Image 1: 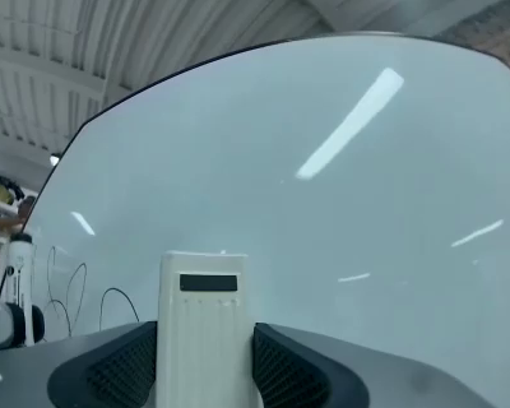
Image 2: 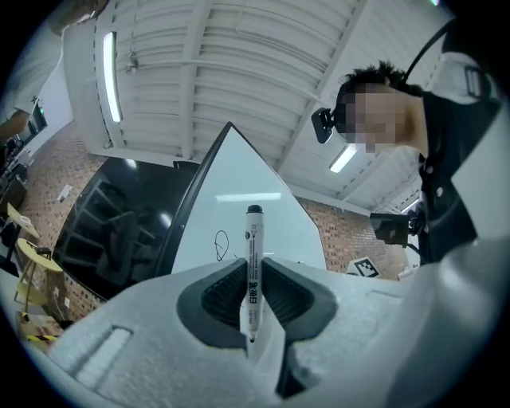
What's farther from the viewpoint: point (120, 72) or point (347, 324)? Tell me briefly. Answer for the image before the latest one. It would be point (120, 72).
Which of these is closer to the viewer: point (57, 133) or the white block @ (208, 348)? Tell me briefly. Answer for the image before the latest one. Pretty sure it's the white block @ (208, 348).
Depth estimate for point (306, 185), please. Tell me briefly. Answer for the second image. Somewhere near 236.3 cm.
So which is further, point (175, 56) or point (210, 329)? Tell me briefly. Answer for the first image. Point (175, 56) is farther.
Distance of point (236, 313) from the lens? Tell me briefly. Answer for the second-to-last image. Close to 8.7 cm.
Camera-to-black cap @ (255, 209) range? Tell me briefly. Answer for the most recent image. It's roughly 10.3 cm from the lens.
